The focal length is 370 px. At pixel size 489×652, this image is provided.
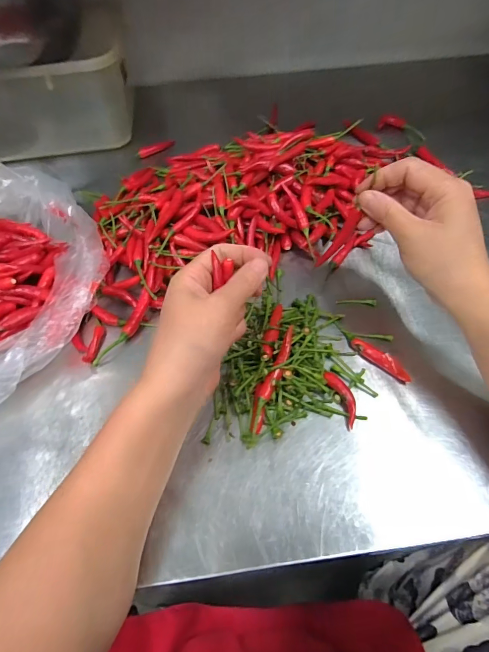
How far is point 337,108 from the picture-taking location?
0.955 metres

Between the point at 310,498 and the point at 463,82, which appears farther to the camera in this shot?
the point at 463,82

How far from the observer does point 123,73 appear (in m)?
0.575

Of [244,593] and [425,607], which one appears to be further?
[244,593]

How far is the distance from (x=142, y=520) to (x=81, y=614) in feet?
0.181

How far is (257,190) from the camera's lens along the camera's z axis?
1.406ft

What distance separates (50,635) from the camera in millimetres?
198

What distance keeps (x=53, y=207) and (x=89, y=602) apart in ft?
1.231

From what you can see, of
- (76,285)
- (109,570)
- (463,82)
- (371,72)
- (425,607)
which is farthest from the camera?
(371,72)

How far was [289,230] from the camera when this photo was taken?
1.400 feet

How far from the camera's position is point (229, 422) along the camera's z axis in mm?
315

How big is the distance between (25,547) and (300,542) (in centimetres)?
17.9

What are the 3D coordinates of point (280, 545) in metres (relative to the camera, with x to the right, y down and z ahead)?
(0.026, 0.159, 0.265)

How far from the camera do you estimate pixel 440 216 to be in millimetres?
270

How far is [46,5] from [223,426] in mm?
568

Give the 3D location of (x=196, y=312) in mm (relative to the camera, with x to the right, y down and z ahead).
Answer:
(-33, -9, 249)

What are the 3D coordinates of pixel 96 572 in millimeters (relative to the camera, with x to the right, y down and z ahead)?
(-87, 145, 216)

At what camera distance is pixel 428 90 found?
33.28 inches

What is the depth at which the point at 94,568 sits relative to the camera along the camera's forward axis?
0.215 meters

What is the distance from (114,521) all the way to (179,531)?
0.066 metres

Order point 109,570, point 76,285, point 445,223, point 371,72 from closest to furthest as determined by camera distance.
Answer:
point 109,570 → point 445,223 → point 76,285 → point 371,72

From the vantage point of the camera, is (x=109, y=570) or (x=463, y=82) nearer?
(x=109, y=570)

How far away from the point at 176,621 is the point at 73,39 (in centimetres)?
84.4
